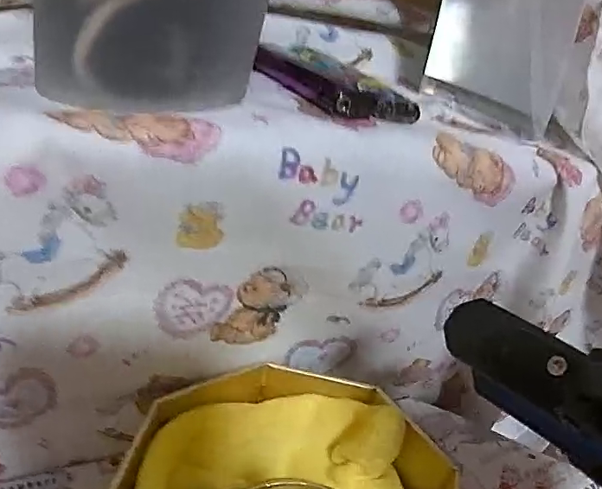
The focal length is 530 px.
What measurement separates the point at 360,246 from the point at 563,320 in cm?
21.2

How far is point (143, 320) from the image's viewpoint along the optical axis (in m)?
0.174

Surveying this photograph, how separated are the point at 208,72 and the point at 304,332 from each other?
4.36 inches

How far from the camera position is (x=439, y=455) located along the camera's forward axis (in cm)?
18.4

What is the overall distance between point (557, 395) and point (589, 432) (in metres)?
0.013

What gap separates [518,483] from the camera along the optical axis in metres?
0.246

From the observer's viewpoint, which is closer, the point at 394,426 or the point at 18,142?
the point at 18,142

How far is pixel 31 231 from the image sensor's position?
13.7cm

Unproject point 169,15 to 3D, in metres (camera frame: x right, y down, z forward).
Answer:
(-0.036, -0.071, 0.146)

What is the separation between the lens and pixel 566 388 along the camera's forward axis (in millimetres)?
113

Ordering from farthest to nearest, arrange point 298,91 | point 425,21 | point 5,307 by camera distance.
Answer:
point 425,21, point 298,91, point 5,307

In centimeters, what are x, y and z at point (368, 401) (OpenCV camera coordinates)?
(2.9, 6.4, 21.2)

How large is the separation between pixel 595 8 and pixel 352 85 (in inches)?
6.80

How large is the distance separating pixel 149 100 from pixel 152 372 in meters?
0.098

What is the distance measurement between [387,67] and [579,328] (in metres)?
0.218

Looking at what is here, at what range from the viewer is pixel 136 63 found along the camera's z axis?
0.150 m

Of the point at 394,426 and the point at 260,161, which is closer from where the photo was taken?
the point at 260,161

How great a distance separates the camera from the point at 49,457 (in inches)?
7.12

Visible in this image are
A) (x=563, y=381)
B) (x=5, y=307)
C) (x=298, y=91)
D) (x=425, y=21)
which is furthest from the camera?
(x=425, y=21)

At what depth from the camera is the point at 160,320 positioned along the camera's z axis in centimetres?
17.8

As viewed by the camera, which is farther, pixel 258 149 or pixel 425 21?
pixel 425 21

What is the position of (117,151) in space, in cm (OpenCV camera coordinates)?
(-4.9, -2.7, 13.9)

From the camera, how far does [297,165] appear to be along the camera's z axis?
0.166 m
